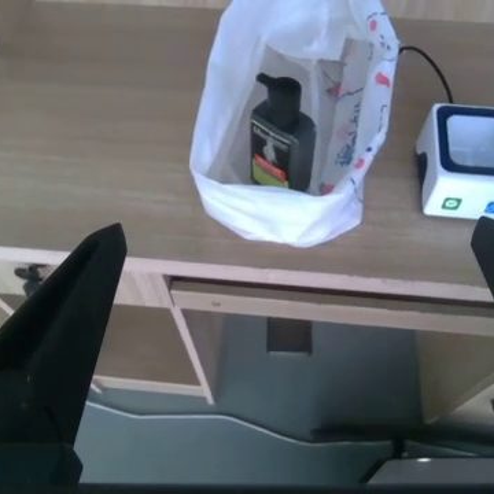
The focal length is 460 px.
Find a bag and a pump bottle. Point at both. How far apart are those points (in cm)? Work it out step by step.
Bag: pixel (288, 206), depth: about 38.9 cm
Pump bottle: pixel (280, 135), depth: about 41.3 cm
Offset in the image plane: about 6.8 cm
Depth offset = 41.3 - 38.9 = 2.4 cm
Distance = sqrt(offset in the image plane^2 + depth offset^2) = sqrt(6.8^2 + 2.4^2) = 7.2 cm
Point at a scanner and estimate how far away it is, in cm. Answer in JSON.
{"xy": [476, 162], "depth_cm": 44.4}
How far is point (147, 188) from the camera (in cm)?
50.0
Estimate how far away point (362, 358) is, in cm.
110.4
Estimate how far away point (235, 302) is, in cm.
55.3
